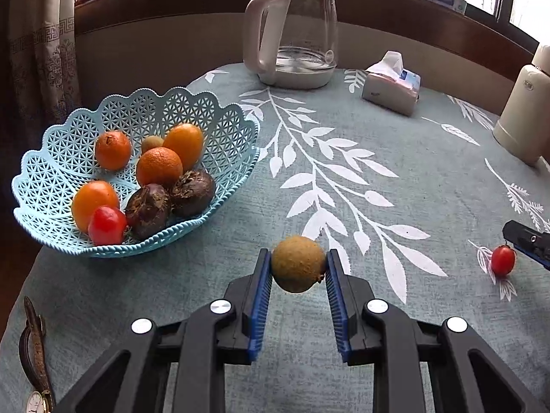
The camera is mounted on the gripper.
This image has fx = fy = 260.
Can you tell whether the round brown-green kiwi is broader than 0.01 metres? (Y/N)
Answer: Y
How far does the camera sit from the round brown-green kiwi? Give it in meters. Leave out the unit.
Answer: 0.106
